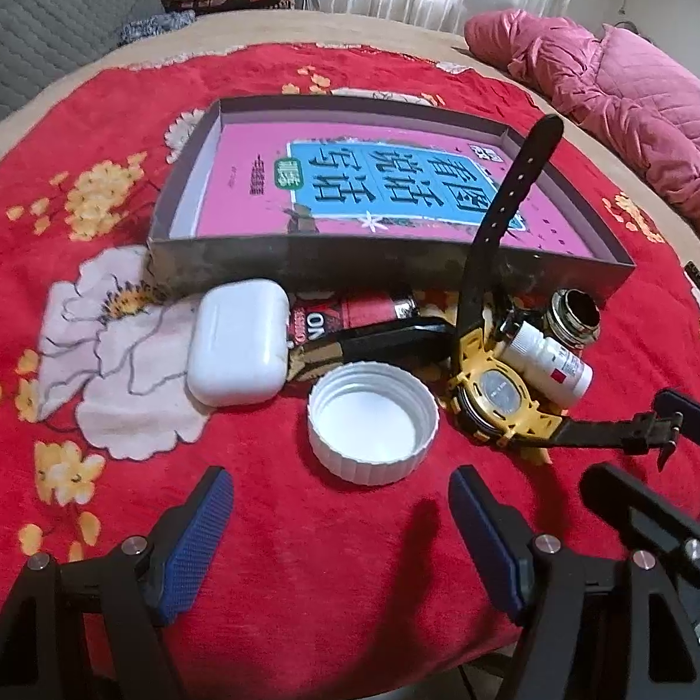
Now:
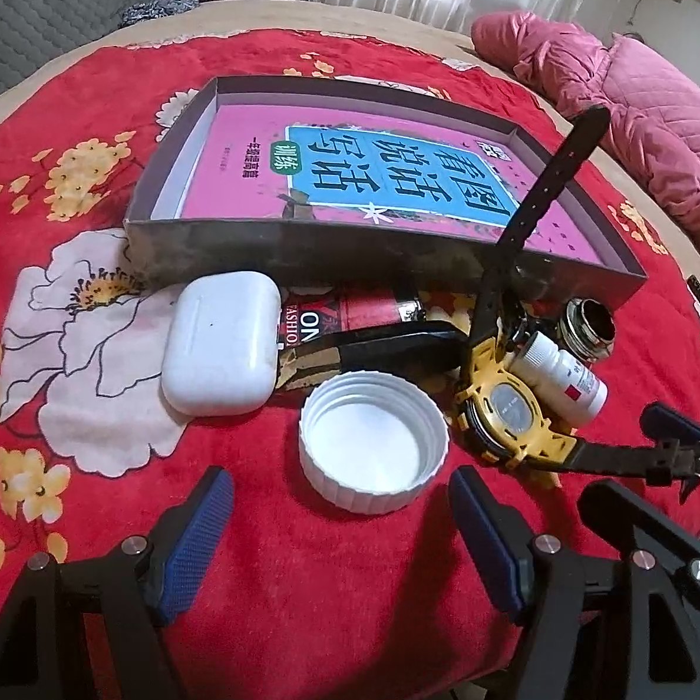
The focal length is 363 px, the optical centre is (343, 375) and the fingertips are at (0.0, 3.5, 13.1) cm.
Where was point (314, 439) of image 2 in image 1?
[321, 421]
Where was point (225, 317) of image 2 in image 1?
[241, 320]
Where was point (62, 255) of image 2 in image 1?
[90, 271]
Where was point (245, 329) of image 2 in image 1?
[259, 330]
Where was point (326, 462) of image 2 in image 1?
[332, 440]
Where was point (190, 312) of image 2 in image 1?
[210, 317]
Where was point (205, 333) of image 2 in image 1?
[224, 334]
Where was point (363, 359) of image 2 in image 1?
[364, 352]
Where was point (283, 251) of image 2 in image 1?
[290, 262]
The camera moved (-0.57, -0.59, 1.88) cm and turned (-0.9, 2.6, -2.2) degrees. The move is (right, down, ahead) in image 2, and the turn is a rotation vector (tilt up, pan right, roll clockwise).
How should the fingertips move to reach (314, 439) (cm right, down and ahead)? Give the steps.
Match in image 1: (321, 421)
Lens distortion: small
With the camera's turn undone = (321, 421) rotated by (0.9, -2.6, 2.2) degrees = (303, 414)
Shift in y = 414 - 439 = -25 px
Pixels from centre = 414 - 375 = 39 px
Depth = (focal length · move down - pixels from centre · move ahead) / shift = (363 · (-0.59) - 39 · 1.88) / (-25) = (-214.17 - 73.32) / (-25) = -287.49 / (-25) = 11.5 cm
Right of the camera = (x - centre x) · depth / focal length = (314 - 343) · 11.5 / 363 = -0.9 cm
Down from the camera = (y - centre y) · depth / focal length = (439 - 375) · 11.5 / 363 = 2.0 cm
From the fingertips = (right, down, depth) - fingertips = (-0.9, 2.0, 11.5) - (0.0, 3.5, 13.1) = (-0.9, -1.5, -1.6) cm
Between the fingers? maybe
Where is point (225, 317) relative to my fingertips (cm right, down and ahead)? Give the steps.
Match in image 1: (241, 320)
Lens distortion: small
With the camera's turn undone = (241, 320) rotated by (0.9, -2.6, 2.2) degrees = (225, 309)
Shift in y = 309 - 317 = -8 px, too small to triangulate
Estimated depth ≈ 12.6 cm
Right of the camera ≈ -4.3 cm
Down from the camera ≈ -2.1 cm
From the fingertips = (right, down, depth) - fingertips = (-4.3, -2.1, 12.6) - (0.0, 3.5, 13.1) = (-4.3, -5.6, -0.5) cm
Between the fingers? no
